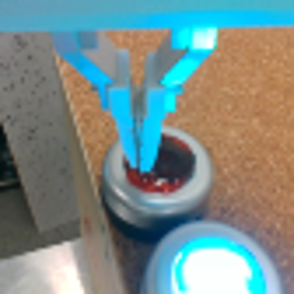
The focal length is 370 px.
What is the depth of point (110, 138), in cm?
28.0
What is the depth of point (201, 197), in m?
0.210
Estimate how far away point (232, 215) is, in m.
0.242
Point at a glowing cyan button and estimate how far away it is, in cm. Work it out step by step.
Pixel: (204, 264)
Edge pixels: (173, 266), (257, 266)
Span in the image = 257 − 173 = 84 px
Actual span ≈ 4.0 cm
Depth = focal length × actual span / span in the image = 370 × 4.0 / 84 = 17.6 cm
